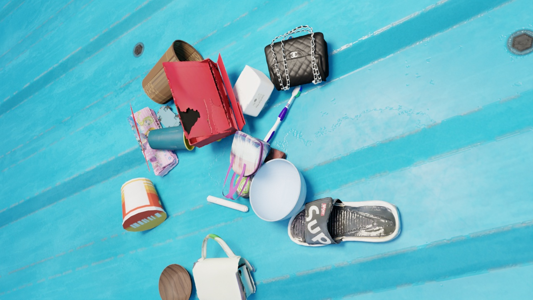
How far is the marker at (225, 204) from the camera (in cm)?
103.9
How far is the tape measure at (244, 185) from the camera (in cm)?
101.0
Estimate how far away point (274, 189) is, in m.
0.89
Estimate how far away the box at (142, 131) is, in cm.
118.9
